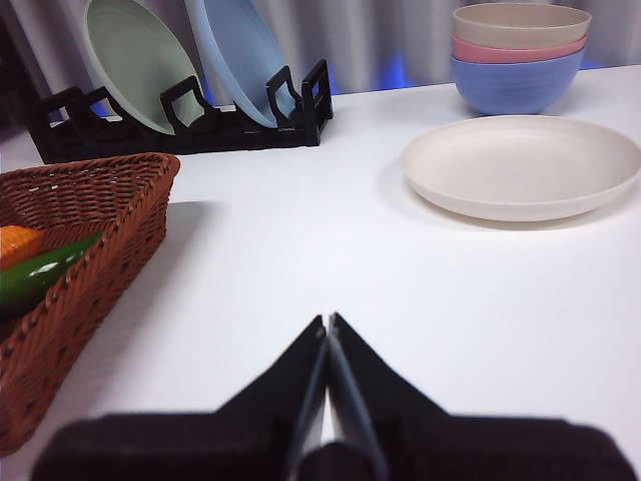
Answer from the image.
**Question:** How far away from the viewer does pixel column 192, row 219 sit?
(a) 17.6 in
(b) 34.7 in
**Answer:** (a)

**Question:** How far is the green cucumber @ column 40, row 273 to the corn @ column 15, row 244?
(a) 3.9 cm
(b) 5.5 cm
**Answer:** (b)

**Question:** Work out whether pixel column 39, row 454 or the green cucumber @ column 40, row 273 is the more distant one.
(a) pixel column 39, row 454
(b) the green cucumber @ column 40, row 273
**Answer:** (b)

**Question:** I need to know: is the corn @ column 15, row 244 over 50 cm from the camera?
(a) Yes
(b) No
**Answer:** (b)

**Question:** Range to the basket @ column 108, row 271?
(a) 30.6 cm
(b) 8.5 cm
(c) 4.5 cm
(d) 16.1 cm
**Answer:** (a)

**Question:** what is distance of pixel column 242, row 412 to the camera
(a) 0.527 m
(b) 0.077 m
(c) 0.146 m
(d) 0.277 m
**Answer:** (b)

